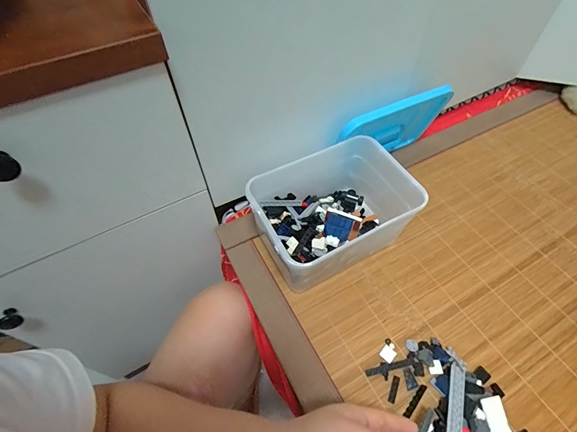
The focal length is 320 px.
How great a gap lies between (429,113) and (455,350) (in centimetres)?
39.2

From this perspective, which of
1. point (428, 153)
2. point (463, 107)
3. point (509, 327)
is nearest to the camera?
point (509, 327)

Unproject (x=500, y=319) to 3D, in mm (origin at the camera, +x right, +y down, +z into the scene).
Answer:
(296, 145, 448)

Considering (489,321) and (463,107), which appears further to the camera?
(463,107)

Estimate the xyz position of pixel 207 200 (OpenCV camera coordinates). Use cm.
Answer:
(-12.4, -2.4, 48.4)

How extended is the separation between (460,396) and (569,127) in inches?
25.68

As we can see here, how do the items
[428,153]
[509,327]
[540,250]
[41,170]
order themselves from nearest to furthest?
[41,170] < [509,327] < [540,250] < [428,153]

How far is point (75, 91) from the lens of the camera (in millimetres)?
312

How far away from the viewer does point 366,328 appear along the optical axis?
0.442m

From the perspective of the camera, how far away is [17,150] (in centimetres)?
31.0

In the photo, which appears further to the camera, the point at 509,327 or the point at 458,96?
the point at 458,96

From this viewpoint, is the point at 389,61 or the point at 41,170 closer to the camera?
the point at 41,170

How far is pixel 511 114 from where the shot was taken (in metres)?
0.714

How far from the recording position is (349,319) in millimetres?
449

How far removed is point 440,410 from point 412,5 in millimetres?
529

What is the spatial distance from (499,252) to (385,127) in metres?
0.272

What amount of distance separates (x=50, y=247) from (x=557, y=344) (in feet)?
2.221

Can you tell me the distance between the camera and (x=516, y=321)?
447 millimetres

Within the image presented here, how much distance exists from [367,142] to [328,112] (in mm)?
78

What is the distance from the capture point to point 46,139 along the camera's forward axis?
0.321 meters

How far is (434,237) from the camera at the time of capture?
0.530 metres

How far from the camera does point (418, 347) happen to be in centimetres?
42.2

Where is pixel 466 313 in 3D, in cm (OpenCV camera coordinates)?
(25.3, 13.9, 45.4)
